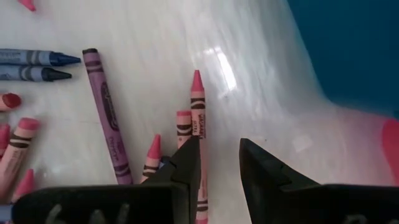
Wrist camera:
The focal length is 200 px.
Prompt: State whether the pink crayon at (198,127) appears left or right of the gripper.
Response: left

Prompt: Up or down relative to the camera picture to get the arm pointing at the pink crayon at (198,127)?
Response: up

